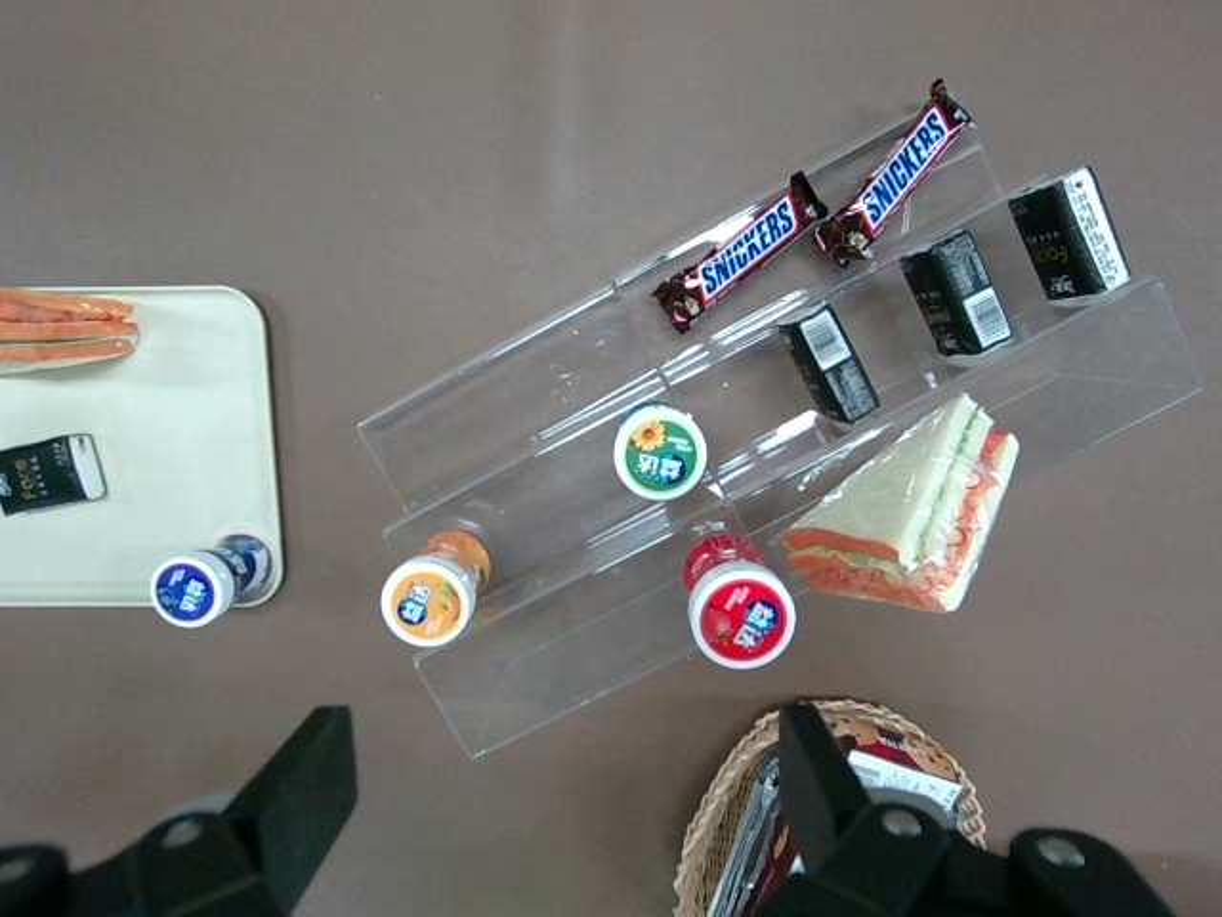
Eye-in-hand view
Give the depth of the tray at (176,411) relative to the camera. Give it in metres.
Close to 0.608m.
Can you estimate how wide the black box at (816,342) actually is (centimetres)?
It measures about 3.5cm.
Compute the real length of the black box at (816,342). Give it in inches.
2.8in or so.
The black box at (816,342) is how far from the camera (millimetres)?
About 452mm.
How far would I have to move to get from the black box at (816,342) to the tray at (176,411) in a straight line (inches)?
Roughly 20.3in.
